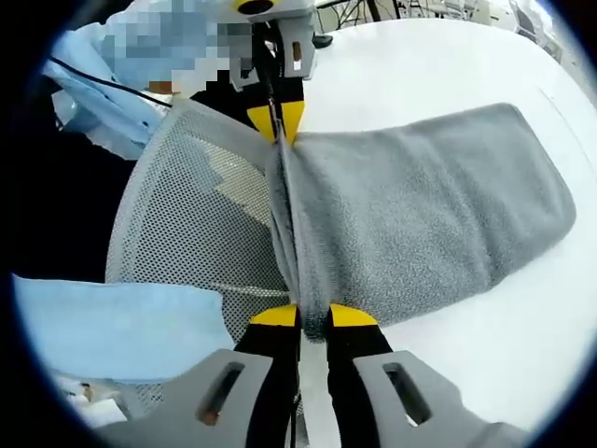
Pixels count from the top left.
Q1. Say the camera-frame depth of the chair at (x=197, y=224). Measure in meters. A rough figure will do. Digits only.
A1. 0.19

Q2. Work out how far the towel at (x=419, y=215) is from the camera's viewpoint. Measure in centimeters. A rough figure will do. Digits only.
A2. 12

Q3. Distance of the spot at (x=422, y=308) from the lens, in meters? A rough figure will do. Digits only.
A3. 0.10

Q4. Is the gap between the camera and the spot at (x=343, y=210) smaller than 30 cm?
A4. yes

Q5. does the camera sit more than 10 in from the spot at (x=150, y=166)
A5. no

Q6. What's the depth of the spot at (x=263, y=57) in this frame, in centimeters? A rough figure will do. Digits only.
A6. 13

